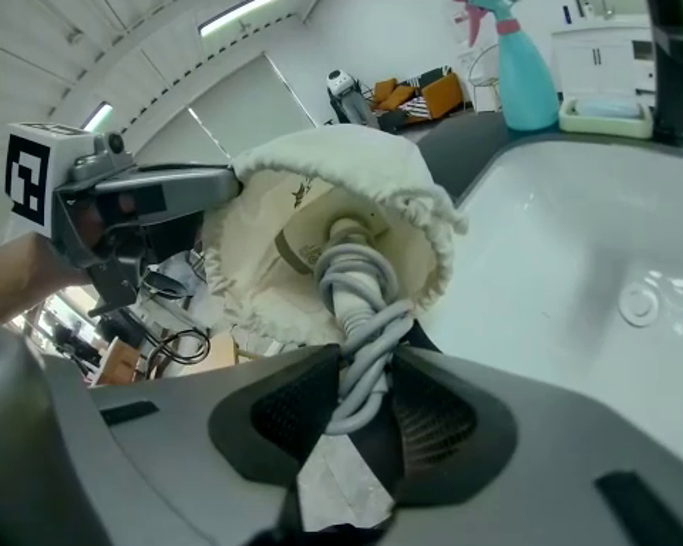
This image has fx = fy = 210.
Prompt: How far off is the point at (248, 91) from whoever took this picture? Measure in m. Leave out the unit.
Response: 3.039

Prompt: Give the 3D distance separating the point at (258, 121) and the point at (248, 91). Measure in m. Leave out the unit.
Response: 0.607

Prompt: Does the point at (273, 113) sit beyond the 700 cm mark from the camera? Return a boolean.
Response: False

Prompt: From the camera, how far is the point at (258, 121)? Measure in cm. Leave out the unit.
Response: 338.6

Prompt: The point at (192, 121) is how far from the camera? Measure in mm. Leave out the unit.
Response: 2945

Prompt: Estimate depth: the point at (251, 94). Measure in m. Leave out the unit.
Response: 3.086

